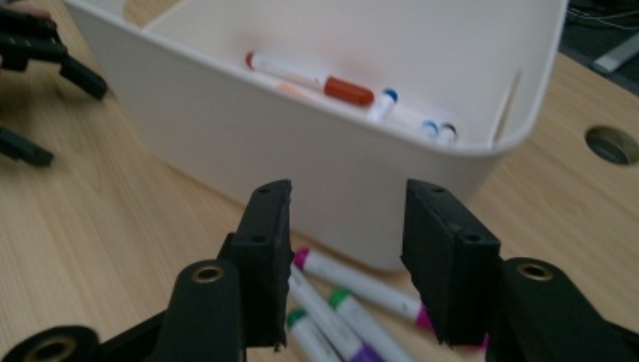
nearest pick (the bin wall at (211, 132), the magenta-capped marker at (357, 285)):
The bin wall
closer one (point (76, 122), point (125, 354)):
Point (125, 354)
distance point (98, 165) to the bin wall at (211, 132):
158 millimetres
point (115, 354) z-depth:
59 millimetres
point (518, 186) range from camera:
316 millimetres
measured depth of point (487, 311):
75 millimetres
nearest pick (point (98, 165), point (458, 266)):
Point (458, 266)
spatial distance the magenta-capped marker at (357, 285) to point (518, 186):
172 millimetres
